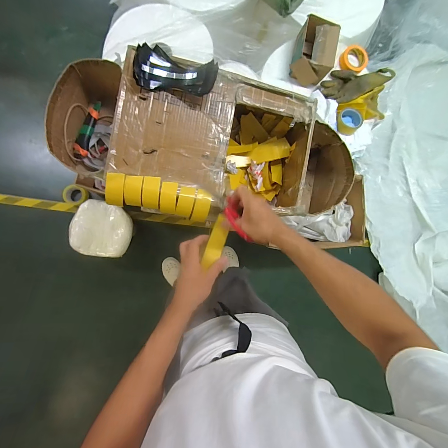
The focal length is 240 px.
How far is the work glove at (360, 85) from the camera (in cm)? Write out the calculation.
Opposite edges: (320, 82), (390, 80)
Physical span ≈ 28.4 cm
Apparent span = √((390 − 320)² + (82 − 80)²) = 70 px
Distance from the camera = focal length × physical span / apparent span = 240 × 28.4 / 70 = 97.4 cm
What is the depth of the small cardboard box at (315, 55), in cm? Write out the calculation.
Opposite edges: (322, 18), (307, 87)
Physical span ≈ 26.9 cm
Apparent span = √((322 − 307)² + (87 − 18)²) = 71 px
Distance from the camera = focal length × physical span / apparent span = 240 × 26.9 / 71 = 90.9 cm
